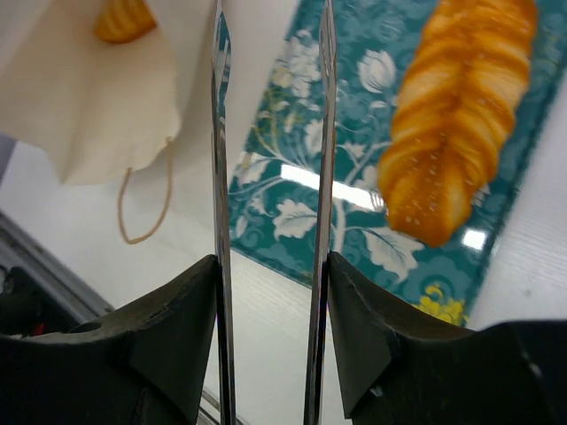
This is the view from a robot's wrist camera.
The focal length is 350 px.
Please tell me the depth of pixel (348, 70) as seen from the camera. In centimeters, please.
approximately 36.1 cm
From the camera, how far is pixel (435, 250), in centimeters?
approximately 30.2 cm
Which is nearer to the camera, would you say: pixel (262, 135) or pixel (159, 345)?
pixel (159, 345)
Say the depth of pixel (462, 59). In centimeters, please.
approximately 28.2 cm
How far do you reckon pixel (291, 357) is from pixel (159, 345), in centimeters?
approximately 30.2 cm
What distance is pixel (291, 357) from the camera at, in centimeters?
approximately 35.1 cm
